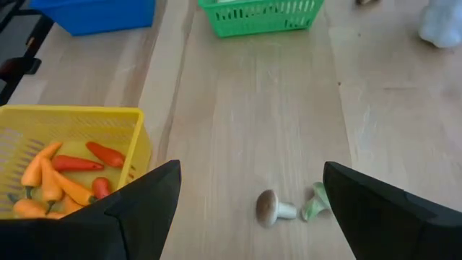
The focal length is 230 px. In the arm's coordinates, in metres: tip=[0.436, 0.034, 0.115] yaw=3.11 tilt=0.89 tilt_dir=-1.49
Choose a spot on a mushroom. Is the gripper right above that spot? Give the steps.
Mushroom: pixel (273, 206)
Where the gripper would land: (260, 212)
Offset right in the image ≈ 0.011 m
Offset up in the image ≈ 0.003 m
Image right, in the arm's axes = (cos(yaw), sin(yaw)) = (cos(3.11), sin(3.11)) = (-1.000, 0.032)
Image up, in the arm's axes = (-sin(yaw), cos(yaw)) = (-0.032, -1.000)
Move = offset right × image right + offset up × image up = 0.011 × (-1.000, 0.032) + 0.003 × (-0.032, -1.000) = (-0.011, -0.003) m
Goal = tip + move = (0.436, 0.034) + (-0.011, -0.003) = (0.425, 0.031) m
Distance to move = √((-0.011)² + (-0.003)²) = 0.011 m
Lined up (within 0.02 m)? 0.011 < 0.02, so yes
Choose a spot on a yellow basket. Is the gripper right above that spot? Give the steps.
Yellow basket: pixel (72, 123)
Where the gripper would land: (260, 212)
Offset right in the image ≈ -0.182 m
Offset up in the image ≈ 0.083 m
Image right, in the arm's axes = (cos(yaw), sin(yaw)) = (cos(3.11), sin(3.11)) = (-1.000, 0.032)
Image up, in the arm's axes = (-sin(yaw), cos(yaw)) = (-0.032, -1.000)
Move = offset right × image right + offset up × image up = -0.182 × (-1.000, 0.032) + 0.083 × (-0.032, -1.000) = (0.179, -0.089) m
Goal = tip + move = (0.436, 0.034) + (0.179, -0.089) = (0.615, -0.055) m
Distance to move = √(0.179² + (-0.089)²) = 0.200 m
Lined up (within 0.02 m)? 0.200 ≥ 0.02, so no
